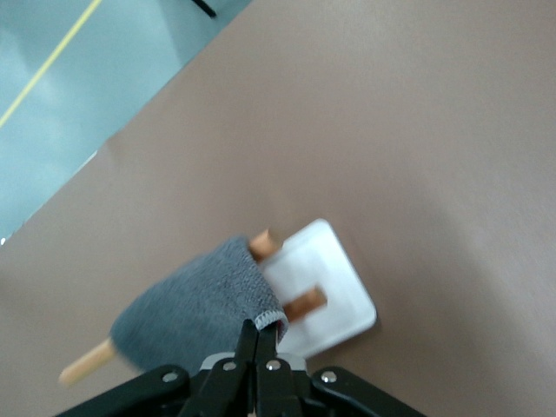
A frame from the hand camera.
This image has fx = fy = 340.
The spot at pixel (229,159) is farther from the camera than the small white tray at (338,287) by 9.5 cm.
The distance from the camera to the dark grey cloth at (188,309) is 20.1 cm.
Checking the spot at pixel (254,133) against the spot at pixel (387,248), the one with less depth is the spot at pixel (387,248).
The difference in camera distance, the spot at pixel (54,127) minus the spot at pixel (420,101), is 186.2 cm.
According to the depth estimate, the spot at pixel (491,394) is 24.2 cm from the camera.
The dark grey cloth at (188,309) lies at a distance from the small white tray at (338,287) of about 15.1 cm.
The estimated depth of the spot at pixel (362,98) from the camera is 32.7 cm.
